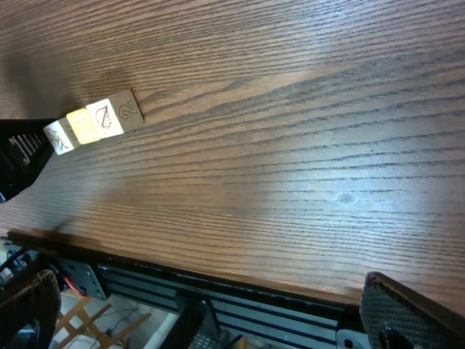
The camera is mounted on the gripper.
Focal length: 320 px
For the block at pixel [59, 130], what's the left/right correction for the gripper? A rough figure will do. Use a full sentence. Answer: Centering the tool tip on the block at pixel [59, 130] calls for a sideways translation of 141 millimeters to the left.
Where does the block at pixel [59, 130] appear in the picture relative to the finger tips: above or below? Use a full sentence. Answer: The block at pixel [59, 130] appears above the finger tips in the picture.
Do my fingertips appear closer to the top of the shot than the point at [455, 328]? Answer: Yes.
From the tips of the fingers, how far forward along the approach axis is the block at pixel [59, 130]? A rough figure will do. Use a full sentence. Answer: The fingertips would come level with the block at pixel [59, 130] after a forward move of 212 millimeters.
